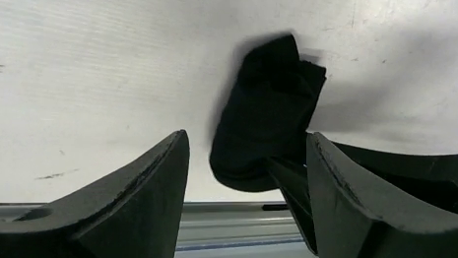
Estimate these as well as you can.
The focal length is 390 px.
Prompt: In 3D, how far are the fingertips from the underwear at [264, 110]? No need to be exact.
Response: Around 88 mm.

